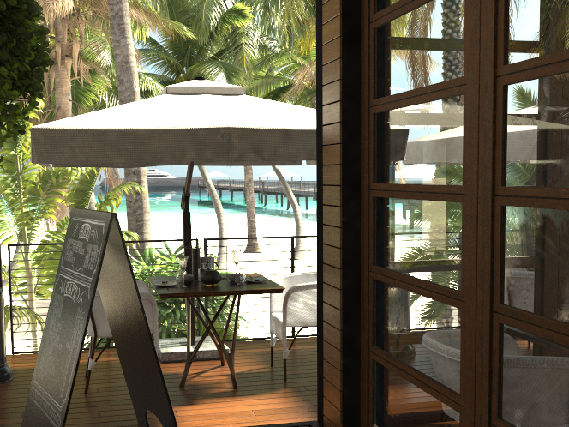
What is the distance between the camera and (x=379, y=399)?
13.7 feet

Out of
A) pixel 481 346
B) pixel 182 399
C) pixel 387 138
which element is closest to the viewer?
pixel 481 346

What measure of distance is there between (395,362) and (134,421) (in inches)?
74.1

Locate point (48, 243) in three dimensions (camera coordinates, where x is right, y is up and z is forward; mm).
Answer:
(-2099, -270, 6664)

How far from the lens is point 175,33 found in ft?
109

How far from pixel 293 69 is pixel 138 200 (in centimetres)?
2513

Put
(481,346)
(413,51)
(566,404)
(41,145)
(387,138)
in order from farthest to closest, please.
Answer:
(41,145), (387,138), (413,51), (481,346), (566,404)

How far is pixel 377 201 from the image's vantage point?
4.14 m

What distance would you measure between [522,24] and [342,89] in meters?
1.56

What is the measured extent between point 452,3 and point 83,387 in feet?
12.8

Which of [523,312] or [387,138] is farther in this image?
[387,138]

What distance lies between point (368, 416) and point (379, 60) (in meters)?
1.97

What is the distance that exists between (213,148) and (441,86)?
175 centimetres

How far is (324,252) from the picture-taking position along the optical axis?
15.0ft

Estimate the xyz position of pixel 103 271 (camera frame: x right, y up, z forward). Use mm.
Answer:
(-1059, -338, 4388)

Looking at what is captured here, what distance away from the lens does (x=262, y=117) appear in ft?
16.6

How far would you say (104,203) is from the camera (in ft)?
37.8

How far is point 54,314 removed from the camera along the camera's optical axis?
433cm

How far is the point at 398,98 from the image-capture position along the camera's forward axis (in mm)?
3820

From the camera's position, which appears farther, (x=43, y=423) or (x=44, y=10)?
(x=44, y=10)

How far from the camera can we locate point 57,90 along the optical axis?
64.4 feet

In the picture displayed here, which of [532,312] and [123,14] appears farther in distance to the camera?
[123,14]

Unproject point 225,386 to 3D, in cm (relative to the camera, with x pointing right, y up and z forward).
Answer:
(-44, -130, 565)
